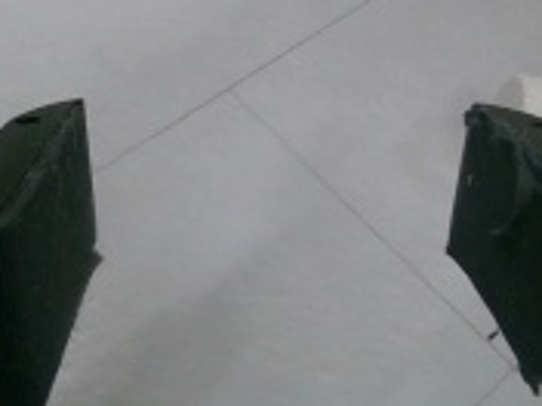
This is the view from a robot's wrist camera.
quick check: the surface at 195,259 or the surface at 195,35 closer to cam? surface at 195,259
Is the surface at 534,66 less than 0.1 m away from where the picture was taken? no
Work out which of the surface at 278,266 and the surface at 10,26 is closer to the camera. surface at 278,266
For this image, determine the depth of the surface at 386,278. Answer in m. 0.148
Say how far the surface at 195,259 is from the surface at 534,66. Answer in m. 0.106
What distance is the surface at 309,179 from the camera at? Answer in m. 0.158
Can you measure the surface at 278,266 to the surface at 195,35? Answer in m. 0.069
